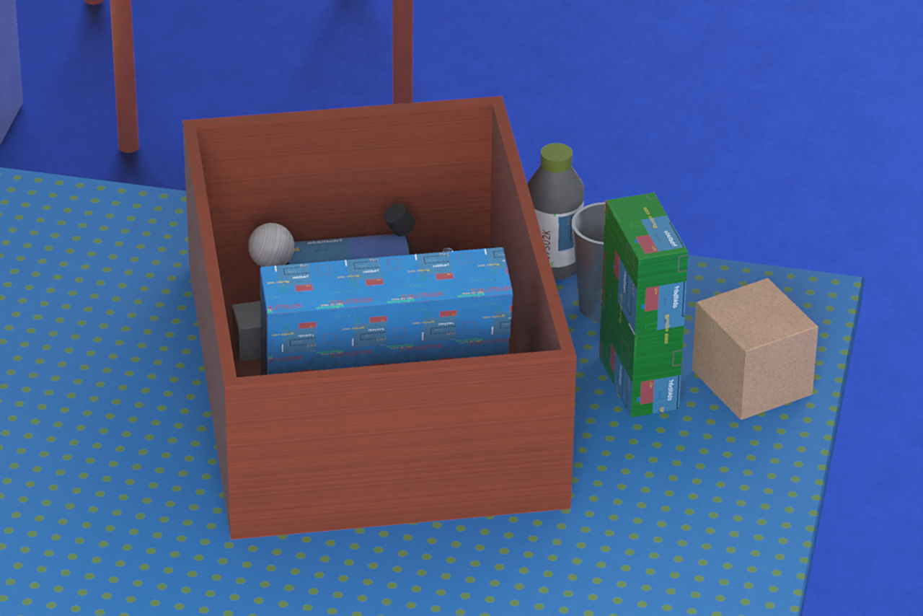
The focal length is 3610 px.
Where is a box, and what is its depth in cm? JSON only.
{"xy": [754, 348], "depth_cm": 323.1}
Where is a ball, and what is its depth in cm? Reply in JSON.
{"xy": [271, 245], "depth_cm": 332.0}
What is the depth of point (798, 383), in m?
3.287
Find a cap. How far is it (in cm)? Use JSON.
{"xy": [399, 219], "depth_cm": 336.4}
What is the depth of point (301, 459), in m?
3.095
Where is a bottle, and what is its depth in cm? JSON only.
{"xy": [557, 205], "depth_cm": 339.0}
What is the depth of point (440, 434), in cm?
310.2
